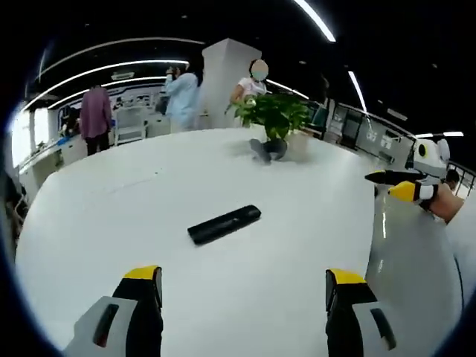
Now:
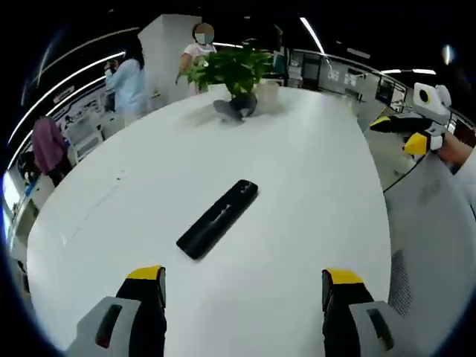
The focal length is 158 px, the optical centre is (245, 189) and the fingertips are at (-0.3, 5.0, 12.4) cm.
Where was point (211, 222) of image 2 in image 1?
[220, 224]
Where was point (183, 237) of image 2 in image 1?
[195, 227]
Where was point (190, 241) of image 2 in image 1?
[199, 231]
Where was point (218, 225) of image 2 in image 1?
[224, 228]
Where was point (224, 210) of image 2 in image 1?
[231, 220]
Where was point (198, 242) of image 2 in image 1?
[207, 234]
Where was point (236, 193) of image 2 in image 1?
[244, 212]
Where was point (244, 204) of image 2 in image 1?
[247, 221]
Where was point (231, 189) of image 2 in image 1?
[241, 208]
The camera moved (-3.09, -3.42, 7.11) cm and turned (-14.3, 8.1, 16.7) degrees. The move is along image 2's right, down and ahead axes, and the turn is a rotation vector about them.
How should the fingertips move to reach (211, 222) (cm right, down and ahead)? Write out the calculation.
Same point in image 1: (220, 224)
Lens distortion: small
Without the rotation = (220, 224) rotated by (14.3, -8.1, -16.7) degrees = (203, 194)
Parallax in y = 194 - 222 = -28 px
Pixels from centre = 194 - 189 = 5 px
Depth = (focal length × move down - pixels from centre × move ahead) / parallax = (158 × (-3.42) - 5 × 7.11) / (-28) = (-540.36 - 35.55) / (-28) = -575.91 / (-28) = 20.6 cm
Right of the camera ≈ -4.7 cm
Down from the camera ≈ 4.4 cm
Offset = (right, down, depth) - fingertips = (-4.7, 4.4, 20.6) - (-0.3, 5.0, 12.4) = (-4.4, -0.6, 8.2) cm
Would the fingertips close on that exact spot? no
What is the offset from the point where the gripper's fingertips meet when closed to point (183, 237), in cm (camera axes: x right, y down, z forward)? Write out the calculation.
Same point in image 1: (195, 227)
Lens distortion: small
Without the rotation = (195, 227) rotated by (14.3, -8.1, -16.7) degrees = (180, 204)
Parallax in y = 204 - 237 = -33 px
Pixels from centre = 204 - 189 = 15 px
Depth = (focal length × move down - pixels from centre × move ahead) / parallax = (158 × (-3.42) - 15 × 7.11) / (-33) = (-540.36 - 106.65) / (-33) = -647.01 / (-33) = 19.6 cm
Right of the camera ≈ -8.5 cm
Down from the camera ≈ 6.5 cm
Offset = (right, down, depth) - fingertips = (-8.5, 6.5, 19.6) - (-0.3, 5.0, 12.4) = (-8.2, 1.5, 7.2) cm
Would the fingertips close on that exact spot? no
